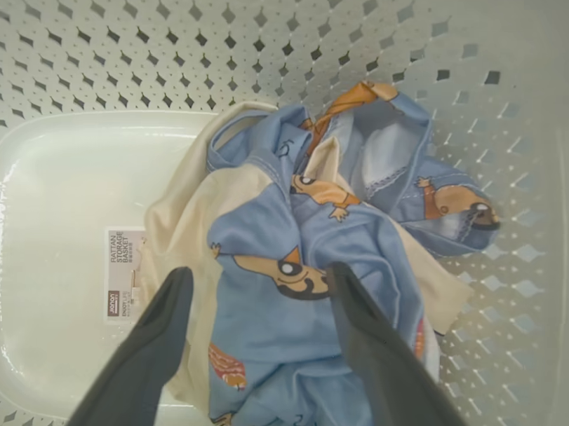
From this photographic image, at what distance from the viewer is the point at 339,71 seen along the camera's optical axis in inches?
5.99

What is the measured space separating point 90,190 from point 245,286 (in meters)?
0.127

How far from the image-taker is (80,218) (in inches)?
7.35

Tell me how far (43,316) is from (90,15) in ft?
0.517

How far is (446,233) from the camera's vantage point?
6.03 inches

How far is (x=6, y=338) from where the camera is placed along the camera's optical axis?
0.176 meters

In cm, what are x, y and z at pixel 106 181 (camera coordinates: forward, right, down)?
(19.0, -10.1, -1.8)

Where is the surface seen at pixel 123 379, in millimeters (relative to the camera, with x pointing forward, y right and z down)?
(65, -32, 34)

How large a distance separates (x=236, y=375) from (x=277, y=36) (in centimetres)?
13.4

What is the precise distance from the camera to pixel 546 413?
114 millimetres

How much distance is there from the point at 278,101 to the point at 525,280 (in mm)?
130

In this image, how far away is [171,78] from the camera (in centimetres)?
16.8

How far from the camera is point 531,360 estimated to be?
121 millimetres

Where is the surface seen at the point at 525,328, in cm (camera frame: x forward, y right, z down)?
(12.5, 8.6, 4.1)

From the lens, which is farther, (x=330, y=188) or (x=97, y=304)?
(x=97, y=304)

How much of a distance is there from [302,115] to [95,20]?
0.091 metres

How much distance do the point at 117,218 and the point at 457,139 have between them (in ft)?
0.574

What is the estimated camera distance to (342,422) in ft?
0.419

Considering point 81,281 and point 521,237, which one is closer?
point 521,237

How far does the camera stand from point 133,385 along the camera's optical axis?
0.065 m

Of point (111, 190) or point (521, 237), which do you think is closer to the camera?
point (521, 237)
